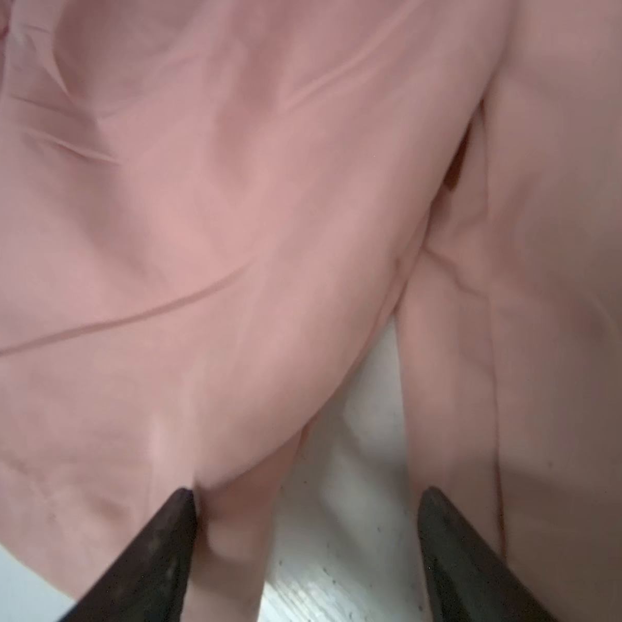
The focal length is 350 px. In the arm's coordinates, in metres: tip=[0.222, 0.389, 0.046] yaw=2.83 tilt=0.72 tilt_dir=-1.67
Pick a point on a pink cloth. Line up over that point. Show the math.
Pink cloth: at (138, 203)
Where the gripper would land: (322, 474)
Error right in the picture ≈ -0.066 m
Error up in the picture ≈ 0.094 m
Picture right, in the arm's axes = (cos(yaw), sin(yaw)) = (cos(2.83), sin(2.83)) = (-0.952, 0.307)
Picture up, in the arm's axes = (-sin(yaw), cos(yaw)) = (-0.307, -0.952)
Move = error right * picture right + error up * picture up = -0.066 * (-0.952, 0.307) + 0.094 * (-0.307, -0.952) = (0.034, -0.110) m
Goal = tip + move = (0.222, 0.389) + (0.034, -0.110) = (0.256, 0.279) m
Length of the move = sqrt(0.034^2 + (-0.110)^2) = 0.115 m
Already lined up (within 0.02 m)? 0.115 >= 0.02, so no
